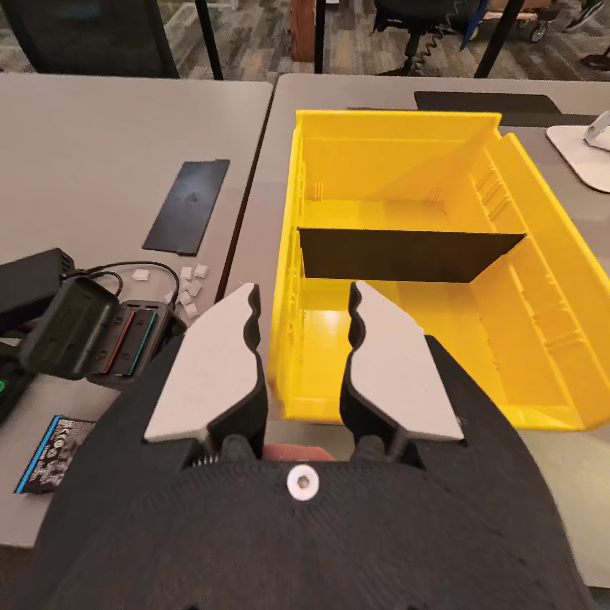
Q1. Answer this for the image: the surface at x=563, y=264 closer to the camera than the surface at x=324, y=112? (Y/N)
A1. Y.

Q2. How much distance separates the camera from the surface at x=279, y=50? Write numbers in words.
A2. Ninety inches.

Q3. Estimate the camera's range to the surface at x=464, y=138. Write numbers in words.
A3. Eleven inches.

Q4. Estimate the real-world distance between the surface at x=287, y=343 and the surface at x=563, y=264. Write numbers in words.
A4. Eight inches.

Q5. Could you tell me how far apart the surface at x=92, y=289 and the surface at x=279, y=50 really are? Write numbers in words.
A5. One hundred twenty-one inches.

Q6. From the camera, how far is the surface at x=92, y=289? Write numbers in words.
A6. Nine inches.

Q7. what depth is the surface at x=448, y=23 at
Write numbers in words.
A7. Forty-six inches.

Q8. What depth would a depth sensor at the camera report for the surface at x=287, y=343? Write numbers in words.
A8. Seven inches.

